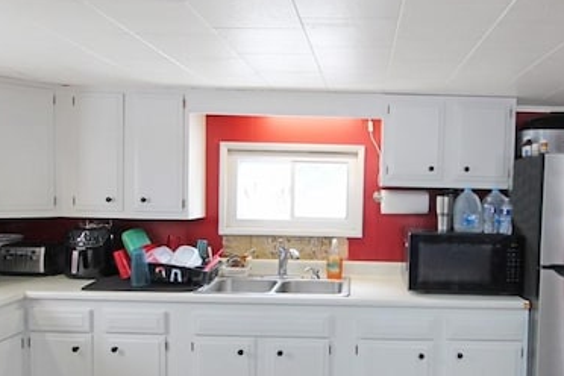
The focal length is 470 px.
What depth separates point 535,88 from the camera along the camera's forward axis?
8.11 ft

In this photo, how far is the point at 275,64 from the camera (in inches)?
92.3

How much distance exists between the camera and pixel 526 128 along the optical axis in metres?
2.74

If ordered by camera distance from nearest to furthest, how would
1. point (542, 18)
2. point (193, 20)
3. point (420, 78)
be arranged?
point (542, 18)
point (193, 20)
point (420, 78)

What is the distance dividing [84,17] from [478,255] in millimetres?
2094

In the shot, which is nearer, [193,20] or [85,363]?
[193,20]

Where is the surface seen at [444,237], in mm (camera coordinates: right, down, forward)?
(898, 270, 2490)

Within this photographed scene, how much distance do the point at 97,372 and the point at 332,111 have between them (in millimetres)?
1963

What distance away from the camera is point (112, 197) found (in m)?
3.07

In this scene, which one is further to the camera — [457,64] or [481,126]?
[481,126]

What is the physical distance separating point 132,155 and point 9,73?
724 millimetres

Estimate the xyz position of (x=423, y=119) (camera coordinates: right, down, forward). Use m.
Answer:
(0.86, -0.41, 2.79)

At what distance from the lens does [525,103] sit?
9.40 ft

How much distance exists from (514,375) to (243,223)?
1929mm

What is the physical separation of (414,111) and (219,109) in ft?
3.86

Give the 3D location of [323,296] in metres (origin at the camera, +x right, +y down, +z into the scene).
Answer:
(0.23, 0.59, 2.52)

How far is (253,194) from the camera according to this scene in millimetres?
3291

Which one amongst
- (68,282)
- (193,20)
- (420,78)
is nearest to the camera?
(193,20)

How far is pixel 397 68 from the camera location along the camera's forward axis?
229 cm

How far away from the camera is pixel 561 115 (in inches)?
106

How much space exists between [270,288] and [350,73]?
4.52 ft

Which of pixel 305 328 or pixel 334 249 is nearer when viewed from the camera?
pixel 305 328

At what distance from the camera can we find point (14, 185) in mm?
2980
